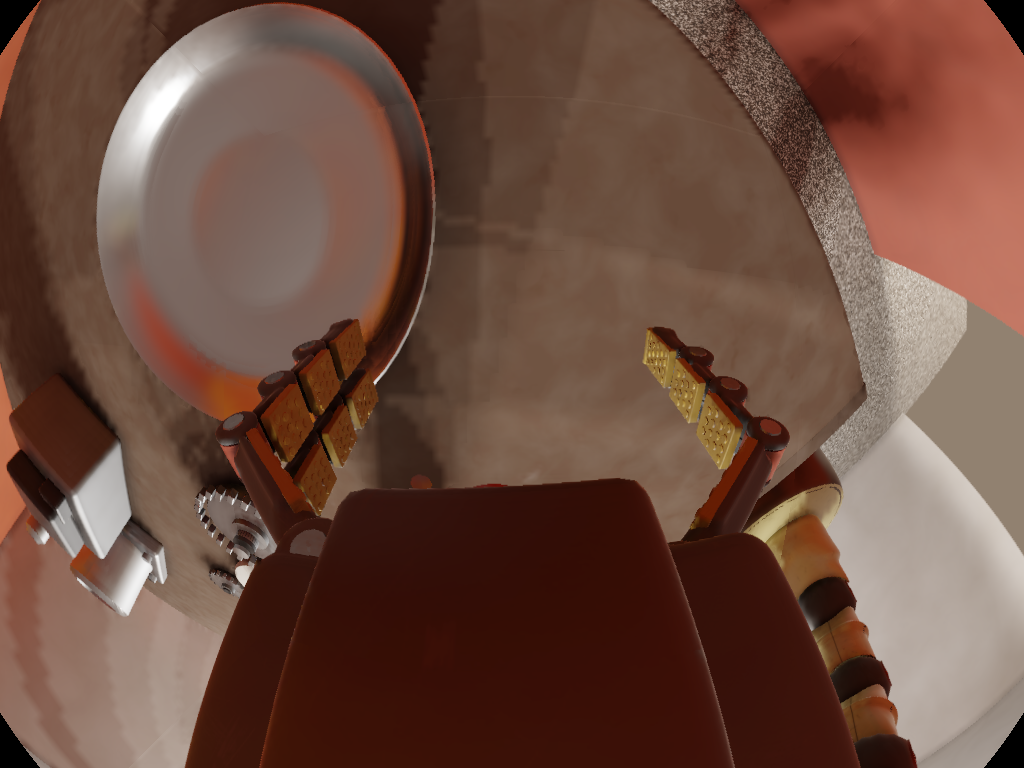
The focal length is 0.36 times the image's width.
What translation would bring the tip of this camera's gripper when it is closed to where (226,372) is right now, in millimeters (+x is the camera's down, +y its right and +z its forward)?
(5, -256, 94)

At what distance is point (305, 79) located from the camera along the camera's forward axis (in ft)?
0.519

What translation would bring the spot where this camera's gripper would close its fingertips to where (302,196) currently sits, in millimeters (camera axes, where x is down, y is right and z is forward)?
(-121, -149, 44)

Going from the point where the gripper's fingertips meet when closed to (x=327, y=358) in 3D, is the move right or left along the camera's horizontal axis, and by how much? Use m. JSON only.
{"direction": "left", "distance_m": 0.068}

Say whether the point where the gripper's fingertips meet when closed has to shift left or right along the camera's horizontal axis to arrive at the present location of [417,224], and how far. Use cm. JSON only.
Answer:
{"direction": "left", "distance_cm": 5.3}

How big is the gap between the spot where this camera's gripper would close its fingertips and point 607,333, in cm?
14.6

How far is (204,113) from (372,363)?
0.255 m

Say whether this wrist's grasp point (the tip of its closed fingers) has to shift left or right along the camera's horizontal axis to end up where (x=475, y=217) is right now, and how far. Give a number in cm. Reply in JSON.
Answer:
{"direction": "left", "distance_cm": 2.3}

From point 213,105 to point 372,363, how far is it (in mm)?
252

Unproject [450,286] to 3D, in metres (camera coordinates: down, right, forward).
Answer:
(-0.072, -0.046, 0.263)

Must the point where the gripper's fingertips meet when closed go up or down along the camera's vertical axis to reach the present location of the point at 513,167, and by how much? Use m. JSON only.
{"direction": "up", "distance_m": 0.132}

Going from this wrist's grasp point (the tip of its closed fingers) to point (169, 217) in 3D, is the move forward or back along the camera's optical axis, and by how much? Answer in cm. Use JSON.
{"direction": "forward", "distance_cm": 2.6}

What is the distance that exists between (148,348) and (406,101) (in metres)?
0.306

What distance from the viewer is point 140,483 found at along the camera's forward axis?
389mm

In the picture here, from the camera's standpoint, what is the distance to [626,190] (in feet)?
0.749

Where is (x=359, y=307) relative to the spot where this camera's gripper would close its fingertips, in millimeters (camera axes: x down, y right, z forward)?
(-41, -109, 81)

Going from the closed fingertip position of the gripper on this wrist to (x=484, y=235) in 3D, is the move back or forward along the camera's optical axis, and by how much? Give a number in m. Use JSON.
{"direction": "forward", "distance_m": 0.076}

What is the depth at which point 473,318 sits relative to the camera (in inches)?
10.92

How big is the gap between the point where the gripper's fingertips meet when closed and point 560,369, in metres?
0.142

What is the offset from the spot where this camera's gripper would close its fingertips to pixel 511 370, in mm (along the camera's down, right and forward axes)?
(4, 2, 134)
